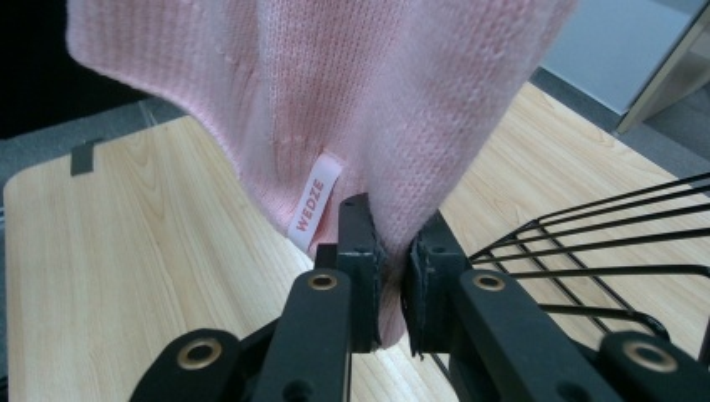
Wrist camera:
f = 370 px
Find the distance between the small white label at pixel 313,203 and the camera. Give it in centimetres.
13.3 cm
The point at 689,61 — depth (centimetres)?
112.8 cm
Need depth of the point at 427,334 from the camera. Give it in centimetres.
7.8 cm
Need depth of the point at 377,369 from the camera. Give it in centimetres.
26.0 cm
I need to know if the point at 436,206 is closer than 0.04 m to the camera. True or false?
False
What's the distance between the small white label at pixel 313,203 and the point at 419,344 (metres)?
0.068 m
